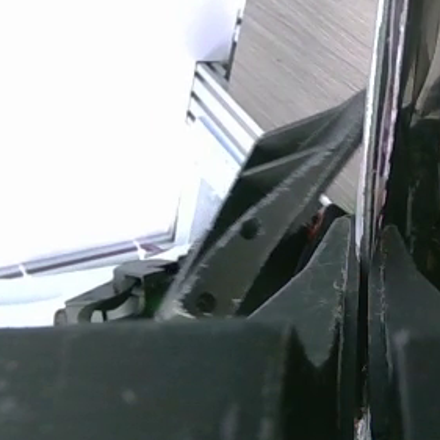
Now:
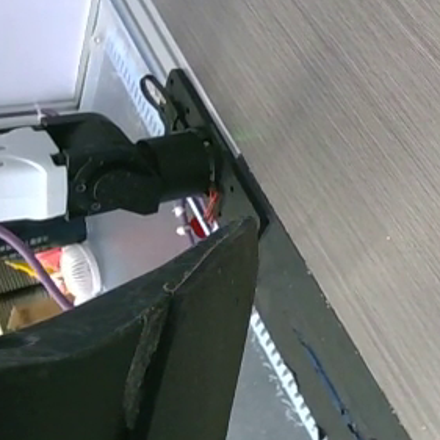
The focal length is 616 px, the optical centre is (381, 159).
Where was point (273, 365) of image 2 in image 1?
out of view
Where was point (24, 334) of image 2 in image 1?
on the gripper
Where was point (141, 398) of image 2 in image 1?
on the gripper
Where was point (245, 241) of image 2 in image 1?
on the gripper
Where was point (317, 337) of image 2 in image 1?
out of view
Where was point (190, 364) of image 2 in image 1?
on the gripper
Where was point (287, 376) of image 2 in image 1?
out of view
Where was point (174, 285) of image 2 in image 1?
on the gripper
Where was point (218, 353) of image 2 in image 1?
on the gripper
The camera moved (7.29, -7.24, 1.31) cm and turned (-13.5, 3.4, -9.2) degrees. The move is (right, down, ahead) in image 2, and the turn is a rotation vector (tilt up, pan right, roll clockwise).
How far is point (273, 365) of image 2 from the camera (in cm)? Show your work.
In image 1: out of view, so can't triangulate
Depth by eye ≈ 58.1 cm
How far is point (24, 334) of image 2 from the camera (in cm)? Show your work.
In image 1: it moves with the camera, so can't triangulate
Depth by eye ≈ 7.7 cm
